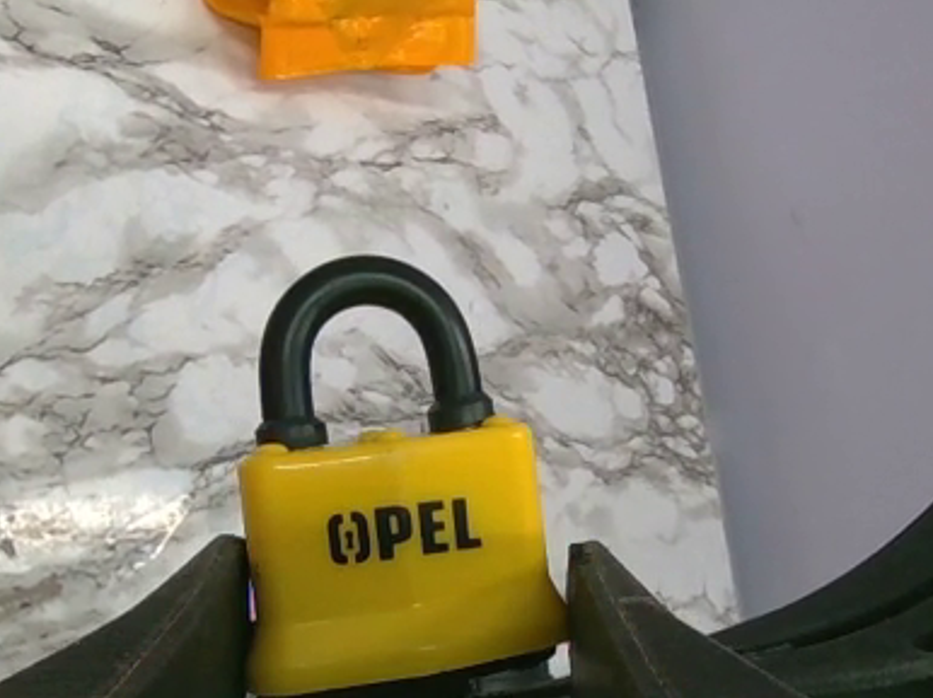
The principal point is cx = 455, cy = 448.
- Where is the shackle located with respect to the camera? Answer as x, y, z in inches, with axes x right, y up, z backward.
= [-0.6, 1.0, -5.6]
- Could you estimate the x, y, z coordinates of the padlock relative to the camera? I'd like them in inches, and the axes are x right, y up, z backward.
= [-0.4, -0.5, -5.4]
